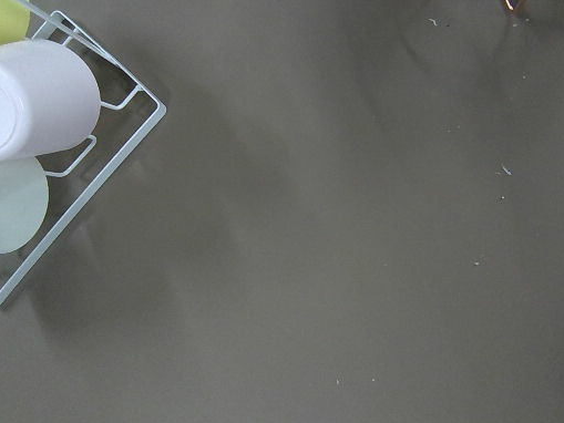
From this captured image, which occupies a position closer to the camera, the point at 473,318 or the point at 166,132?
the point at 473,318

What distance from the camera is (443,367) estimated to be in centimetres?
37.9

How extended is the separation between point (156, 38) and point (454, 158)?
0.26 meters

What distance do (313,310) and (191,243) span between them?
112 millimetres

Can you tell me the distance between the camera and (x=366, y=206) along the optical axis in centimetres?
39.5

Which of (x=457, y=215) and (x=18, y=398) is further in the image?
(x=18, y=398)

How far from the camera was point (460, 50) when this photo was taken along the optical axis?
388 millimetres

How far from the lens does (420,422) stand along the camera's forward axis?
0.38m

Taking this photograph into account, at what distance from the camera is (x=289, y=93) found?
41.0 centimetres

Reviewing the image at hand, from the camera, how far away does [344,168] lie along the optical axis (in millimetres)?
400

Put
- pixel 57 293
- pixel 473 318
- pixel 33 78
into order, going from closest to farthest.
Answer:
1. pixel 33 78
2. pixel 473 318
3. pixel 57 293

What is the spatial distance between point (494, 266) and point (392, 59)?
176 millimetres

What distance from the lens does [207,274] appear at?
0.41 meters

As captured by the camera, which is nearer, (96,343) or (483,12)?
(483,12)

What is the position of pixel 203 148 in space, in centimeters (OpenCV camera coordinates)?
(-6.4, -5.1, 42.1)

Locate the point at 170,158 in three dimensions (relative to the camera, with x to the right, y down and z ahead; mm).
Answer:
(-92, -43, 426)

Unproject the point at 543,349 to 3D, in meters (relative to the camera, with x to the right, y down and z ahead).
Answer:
(0.188, 0.099, 0.367)

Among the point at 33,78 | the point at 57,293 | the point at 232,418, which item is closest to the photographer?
the point at 33,78

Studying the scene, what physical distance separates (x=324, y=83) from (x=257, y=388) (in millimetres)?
244

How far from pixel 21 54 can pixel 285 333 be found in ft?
0.85

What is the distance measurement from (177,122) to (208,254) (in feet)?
0.37

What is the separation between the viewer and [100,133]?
43.6 cm

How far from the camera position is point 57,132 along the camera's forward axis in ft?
1.02
